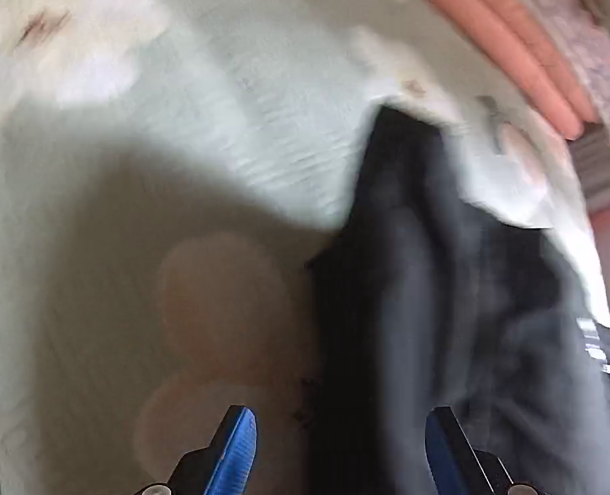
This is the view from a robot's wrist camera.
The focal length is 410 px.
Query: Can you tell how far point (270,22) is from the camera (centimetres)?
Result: Somewhere near 37.0 centimetres.
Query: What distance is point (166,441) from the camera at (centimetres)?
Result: Point (166,441) sits about 16.7 centimetres away.
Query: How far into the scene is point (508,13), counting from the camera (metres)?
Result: About 0.693 metres from the camera.
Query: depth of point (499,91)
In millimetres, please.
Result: Estimated at 763 millimetres.
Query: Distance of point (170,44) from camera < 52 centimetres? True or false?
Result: true
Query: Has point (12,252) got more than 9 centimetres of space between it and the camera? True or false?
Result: true
